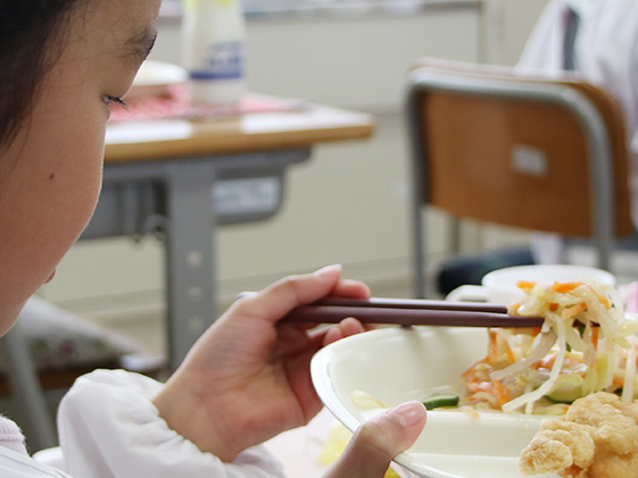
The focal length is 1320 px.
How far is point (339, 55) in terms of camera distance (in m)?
3.62

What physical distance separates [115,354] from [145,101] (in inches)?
20.0

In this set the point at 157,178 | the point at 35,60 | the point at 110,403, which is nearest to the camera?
the point at 35,60

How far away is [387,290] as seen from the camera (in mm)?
3929

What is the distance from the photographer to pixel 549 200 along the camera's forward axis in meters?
2.15

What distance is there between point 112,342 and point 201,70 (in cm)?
51

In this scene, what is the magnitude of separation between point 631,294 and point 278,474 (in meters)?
0.36

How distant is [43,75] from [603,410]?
12.8 inches

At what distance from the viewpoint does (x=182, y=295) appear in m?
2.14

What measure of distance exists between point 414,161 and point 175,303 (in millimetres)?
550

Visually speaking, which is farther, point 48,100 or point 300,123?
point 300,123

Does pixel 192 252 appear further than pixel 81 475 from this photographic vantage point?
Yes

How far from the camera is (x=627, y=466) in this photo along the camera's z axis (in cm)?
64

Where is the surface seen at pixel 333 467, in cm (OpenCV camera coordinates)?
(1, 12, 69)

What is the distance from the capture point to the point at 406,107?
237cm

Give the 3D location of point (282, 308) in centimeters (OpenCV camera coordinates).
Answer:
(-3, 5, 93)

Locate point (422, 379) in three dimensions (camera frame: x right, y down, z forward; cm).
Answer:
(7, 9, 87)

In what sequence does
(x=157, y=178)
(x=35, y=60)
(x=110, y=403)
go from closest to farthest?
(x=35, y=60) → (x=110, y=403) → (x=157, y=178)

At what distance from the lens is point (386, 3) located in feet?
11.9

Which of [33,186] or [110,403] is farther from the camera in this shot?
[110,403]

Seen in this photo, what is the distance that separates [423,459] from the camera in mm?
712

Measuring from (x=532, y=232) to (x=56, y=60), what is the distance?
1.72m

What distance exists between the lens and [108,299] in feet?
12.0
